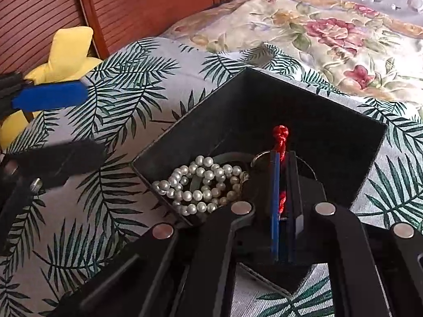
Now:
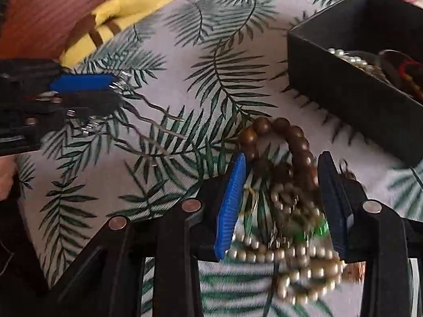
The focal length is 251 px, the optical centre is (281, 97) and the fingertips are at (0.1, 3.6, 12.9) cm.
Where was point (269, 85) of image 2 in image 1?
[142, 200]
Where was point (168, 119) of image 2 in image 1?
[65, 232]
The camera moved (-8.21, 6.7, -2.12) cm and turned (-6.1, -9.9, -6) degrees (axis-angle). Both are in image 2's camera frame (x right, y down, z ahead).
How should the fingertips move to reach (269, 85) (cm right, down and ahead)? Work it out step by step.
Same point in image 1: (142, 200)
Lens distortion: too large to triangulate
Depth by eye ≈ 22.4 cm
Right of the camera = (x - centre x) × depth / focal length = (269 - 281) × 22.4 / 251 = -1.1 cm
Down from the camera = (y - centre y) × depth / focal length = (85 - 97) × 22.4 / 251 = -1.1 cm
Offset = (right, down, depth) - fingertips = (-1.1, -1.1, 22.4) - (0.1, 3.6, 12.9) = (-1.2, -4.7, 9.5) cm
Is that point where the fingertips would close? no
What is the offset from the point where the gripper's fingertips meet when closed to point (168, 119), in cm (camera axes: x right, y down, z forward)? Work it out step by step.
Same point in image 1: (65, 232)
Lens distortion: too large to triangulate
Depth by eye ≈ 20.2 cm
Right of the camera ≈ -9.9 cm
Down from the camera ≈ 1.9 cm
Offset = (right, down, depth) - fingertips = (-9.9, 1.9, 20.2) - (0.1, 3.6, 12.9) = (-10.0, -1.7, 7.3) cm
Is that point where the fingertips would close? no
